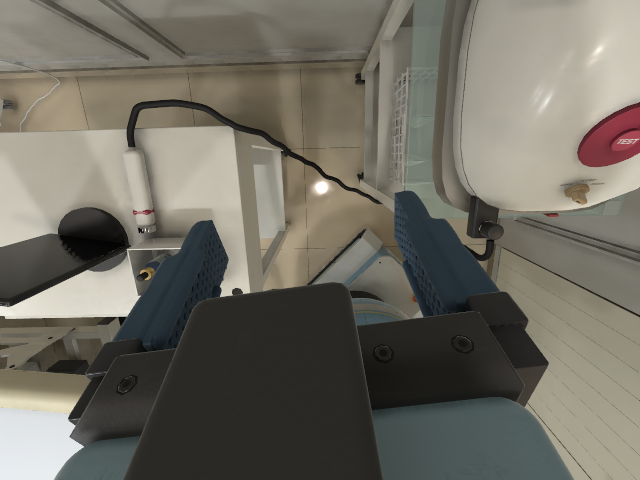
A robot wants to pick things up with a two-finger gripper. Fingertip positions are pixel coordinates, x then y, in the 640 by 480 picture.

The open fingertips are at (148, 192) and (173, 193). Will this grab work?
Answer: No

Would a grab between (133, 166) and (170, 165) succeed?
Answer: No

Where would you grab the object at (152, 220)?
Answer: [[126, 193], [161, 188]]

